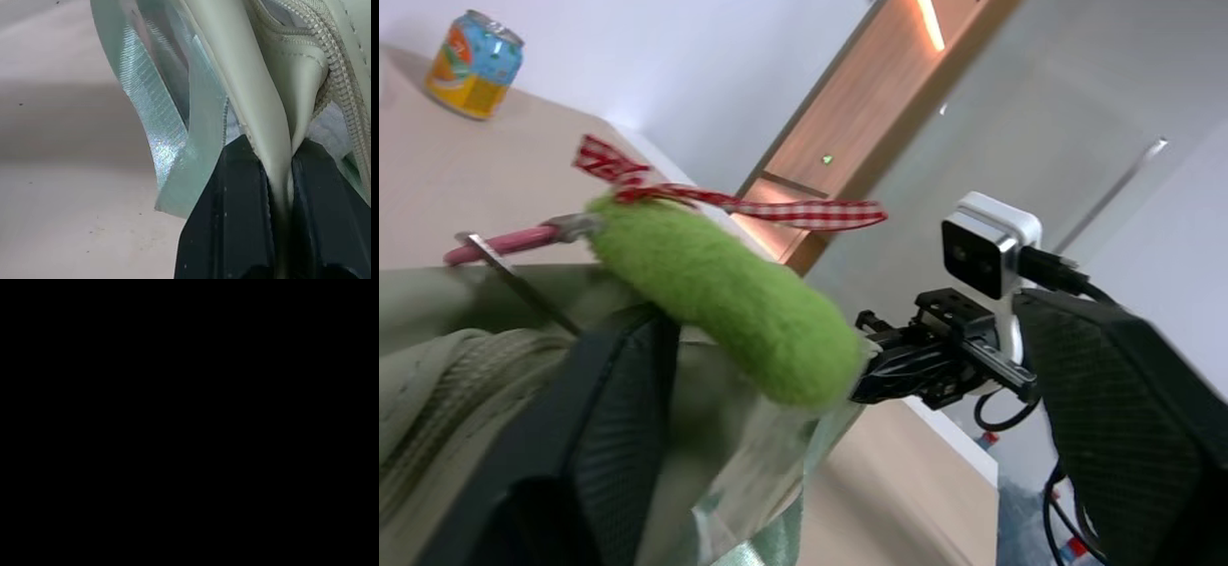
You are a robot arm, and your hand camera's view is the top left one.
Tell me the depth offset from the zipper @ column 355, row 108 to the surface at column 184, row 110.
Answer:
99 mm
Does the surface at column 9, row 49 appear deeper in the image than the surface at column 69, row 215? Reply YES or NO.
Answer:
YES
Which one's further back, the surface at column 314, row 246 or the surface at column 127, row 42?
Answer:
the surface at column 127, row 42
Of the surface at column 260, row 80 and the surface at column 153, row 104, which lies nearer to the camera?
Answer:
the surface at column 260, row 80
